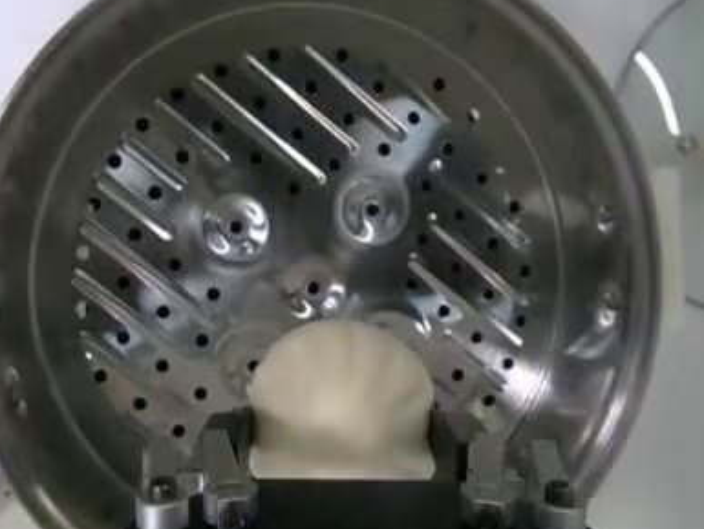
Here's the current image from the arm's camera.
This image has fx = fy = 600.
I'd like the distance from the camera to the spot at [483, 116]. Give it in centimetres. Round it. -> 33 centimetres
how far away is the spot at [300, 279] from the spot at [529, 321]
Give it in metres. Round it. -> 0.13 metres
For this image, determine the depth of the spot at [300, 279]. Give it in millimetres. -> 313 millimetres
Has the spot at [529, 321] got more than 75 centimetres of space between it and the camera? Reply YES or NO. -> NO
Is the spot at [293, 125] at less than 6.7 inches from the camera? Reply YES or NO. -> NO
